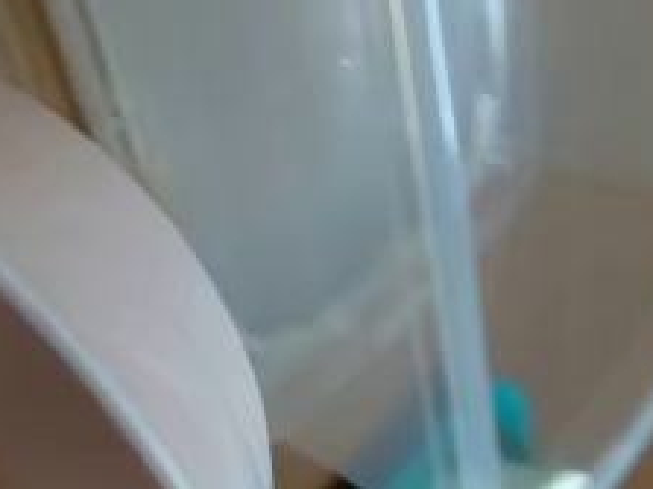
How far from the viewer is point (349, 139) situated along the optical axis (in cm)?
30.7

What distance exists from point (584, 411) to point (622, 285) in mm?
63

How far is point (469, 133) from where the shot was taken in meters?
0.361

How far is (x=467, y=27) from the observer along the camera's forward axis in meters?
0.344

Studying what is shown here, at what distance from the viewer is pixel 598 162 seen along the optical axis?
0.361 meters

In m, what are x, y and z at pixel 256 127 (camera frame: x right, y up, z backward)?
(-0.021, 0.034, -0.273)

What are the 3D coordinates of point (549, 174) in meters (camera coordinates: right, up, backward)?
(0.087, 0.028, -0.380)

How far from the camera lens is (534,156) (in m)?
0.382

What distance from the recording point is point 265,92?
272 millimetres

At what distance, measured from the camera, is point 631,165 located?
351 millimetres

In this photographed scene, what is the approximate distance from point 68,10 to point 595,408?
0.601ft

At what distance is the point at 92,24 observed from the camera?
22.2cm

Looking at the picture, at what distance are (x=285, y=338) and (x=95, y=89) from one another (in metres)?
0.112

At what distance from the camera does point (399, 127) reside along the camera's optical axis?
1.076 feet

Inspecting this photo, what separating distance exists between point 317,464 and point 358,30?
0.496 feet

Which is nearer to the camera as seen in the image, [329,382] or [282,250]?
[282,250]

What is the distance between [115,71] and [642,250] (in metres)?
0.200

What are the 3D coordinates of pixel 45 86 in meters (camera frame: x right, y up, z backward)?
(-0.066, 0.037, -0.217)

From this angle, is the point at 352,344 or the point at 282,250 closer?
the point at 282,250

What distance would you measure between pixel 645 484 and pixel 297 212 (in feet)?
1.447
